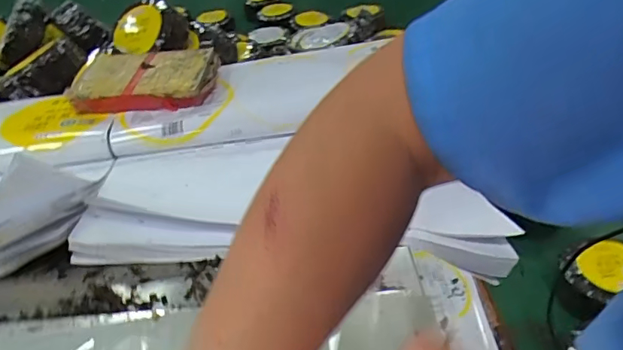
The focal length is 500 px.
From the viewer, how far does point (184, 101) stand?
688mm

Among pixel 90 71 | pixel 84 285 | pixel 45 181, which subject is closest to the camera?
pixel 84 285

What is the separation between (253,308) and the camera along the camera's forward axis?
20.4cm

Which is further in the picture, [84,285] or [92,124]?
[92,124]

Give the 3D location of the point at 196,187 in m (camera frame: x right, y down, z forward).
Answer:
(-0.154, 0.017, 0.650)

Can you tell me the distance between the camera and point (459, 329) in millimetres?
829

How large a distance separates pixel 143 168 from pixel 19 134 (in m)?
0.176

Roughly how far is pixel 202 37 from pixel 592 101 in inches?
65.44

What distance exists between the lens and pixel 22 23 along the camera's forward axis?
4.199 ft

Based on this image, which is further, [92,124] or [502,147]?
[92,124]

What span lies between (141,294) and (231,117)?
0.264 m

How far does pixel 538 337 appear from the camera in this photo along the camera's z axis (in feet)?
3.498

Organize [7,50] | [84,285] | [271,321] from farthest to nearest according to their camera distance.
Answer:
[7,50] > [84,285] > [271,321]

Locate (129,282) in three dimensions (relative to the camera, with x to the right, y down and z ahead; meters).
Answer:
(-0.184, 0.108, 0.487)

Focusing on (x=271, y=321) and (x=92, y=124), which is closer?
(x=271, y=321)

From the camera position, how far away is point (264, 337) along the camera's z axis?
0.201 meters

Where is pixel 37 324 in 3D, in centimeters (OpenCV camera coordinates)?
(-25.1, 13.7, 43.7)

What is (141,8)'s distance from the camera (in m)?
1.486

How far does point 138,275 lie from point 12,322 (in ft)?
0.392

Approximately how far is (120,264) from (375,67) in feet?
1.190

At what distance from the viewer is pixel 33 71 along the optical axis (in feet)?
3.682

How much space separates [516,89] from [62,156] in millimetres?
570

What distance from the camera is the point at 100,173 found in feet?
2.073
